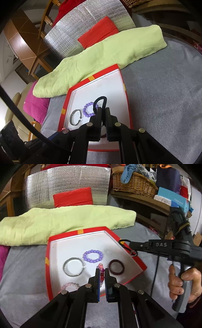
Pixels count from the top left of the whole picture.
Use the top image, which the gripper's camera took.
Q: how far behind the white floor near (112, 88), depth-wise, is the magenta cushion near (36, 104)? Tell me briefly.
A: My estimate is 0.203 m.
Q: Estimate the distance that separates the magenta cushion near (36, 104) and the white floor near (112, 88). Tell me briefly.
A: Estimated: 0.606 m.
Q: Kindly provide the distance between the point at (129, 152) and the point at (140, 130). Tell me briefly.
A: About 0.033 m apart.
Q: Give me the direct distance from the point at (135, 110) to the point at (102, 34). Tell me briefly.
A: The distance is about 0.699 m.
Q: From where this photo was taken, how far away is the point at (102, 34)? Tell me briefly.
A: Estimated at 0.586 m.
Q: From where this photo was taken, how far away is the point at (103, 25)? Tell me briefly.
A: I'd say 0.541 m.
